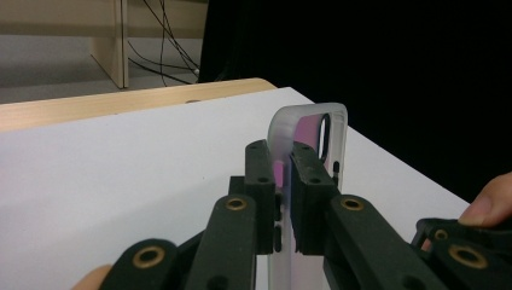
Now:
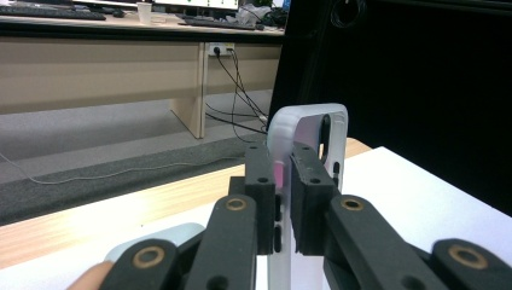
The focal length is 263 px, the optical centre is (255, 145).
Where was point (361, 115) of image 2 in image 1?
[291, 68]
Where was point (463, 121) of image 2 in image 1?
[380, 75]
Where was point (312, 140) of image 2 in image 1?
moved
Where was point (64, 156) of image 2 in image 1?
out of view
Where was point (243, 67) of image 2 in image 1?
[172, 7]
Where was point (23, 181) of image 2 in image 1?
out of view
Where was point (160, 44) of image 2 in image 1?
out of view
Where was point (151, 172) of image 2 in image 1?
hidden
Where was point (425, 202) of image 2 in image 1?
hidden
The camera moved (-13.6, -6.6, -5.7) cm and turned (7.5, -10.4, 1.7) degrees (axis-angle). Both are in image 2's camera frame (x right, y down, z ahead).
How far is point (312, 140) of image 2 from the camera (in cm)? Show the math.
Same point in image 1: it moved, so can't triangulate
Estimated depth ≈ 15.1 cm
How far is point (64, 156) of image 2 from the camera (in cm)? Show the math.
Same point in image 1: out of view, so can't triangulate
Estimated depth ≈ 153.1 cm
